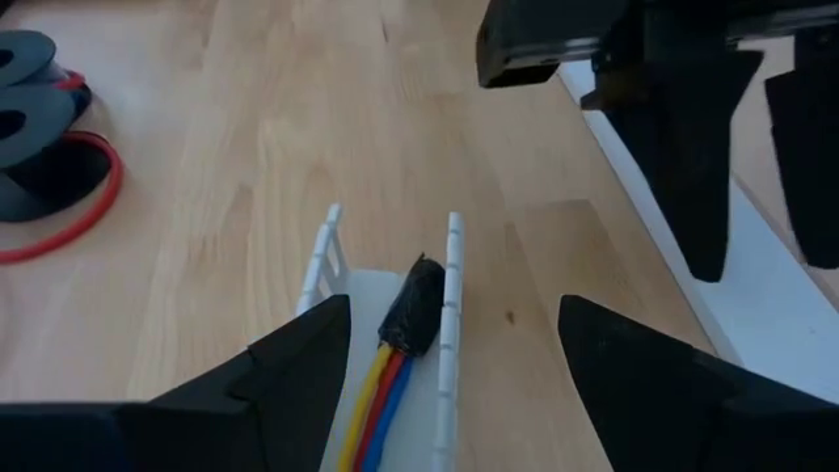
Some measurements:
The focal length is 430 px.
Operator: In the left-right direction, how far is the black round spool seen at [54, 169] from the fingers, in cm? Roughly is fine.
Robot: Left by 21 centimeters.
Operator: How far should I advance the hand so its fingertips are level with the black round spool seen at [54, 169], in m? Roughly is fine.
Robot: Around 0.13 meters.
